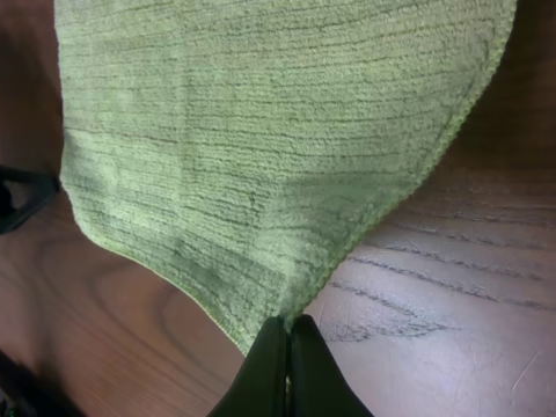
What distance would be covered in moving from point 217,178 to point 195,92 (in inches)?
1.83

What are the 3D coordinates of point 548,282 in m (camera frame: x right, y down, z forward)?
(0.086, 0.023, 0.117)

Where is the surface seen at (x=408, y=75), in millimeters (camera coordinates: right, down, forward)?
(45, -46, 128)

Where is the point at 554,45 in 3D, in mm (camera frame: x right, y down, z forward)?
(80, -47, 106)

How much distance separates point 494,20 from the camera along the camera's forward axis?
0.112 m

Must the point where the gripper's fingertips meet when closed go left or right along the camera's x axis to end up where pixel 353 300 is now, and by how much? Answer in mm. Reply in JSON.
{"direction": "right", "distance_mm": 32}

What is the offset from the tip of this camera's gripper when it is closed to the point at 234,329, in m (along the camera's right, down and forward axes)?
(-0.024, 0.028, 0.099)

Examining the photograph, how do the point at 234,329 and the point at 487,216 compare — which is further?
the point at 234,329

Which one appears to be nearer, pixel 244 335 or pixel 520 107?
pixel 520 107

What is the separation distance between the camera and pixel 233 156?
18.4cm

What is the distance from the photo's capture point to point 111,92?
0.245 meters

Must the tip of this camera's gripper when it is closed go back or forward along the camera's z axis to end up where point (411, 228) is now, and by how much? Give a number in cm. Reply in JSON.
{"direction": "forward", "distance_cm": 4.6}

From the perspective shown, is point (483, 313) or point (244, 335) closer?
point (483, 313)

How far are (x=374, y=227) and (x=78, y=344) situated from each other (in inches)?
13.35

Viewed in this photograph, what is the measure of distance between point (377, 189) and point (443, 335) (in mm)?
61

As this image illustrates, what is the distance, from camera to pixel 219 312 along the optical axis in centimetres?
20.1

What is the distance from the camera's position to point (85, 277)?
32.6cm

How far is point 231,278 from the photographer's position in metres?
0.196

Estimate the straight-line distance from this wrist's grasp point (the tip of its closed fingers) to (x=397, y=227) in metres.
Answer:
0.072

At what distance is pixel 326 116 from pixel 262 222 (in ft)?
0.193

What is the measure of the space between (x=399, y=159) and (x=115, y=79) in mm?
192

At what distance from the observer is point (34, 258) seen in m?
0.397

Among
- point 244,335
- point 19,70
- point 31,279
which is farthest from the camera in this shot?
point 31,279

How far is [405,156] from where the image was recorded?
0.134 meters

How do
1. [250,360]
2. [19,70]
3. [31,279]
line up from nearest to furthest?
[250,360] < [19,70] < [31,279]

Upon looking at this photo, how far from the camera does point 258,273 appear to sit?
0.182 m

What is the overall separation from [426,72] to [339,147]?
0.135 ft
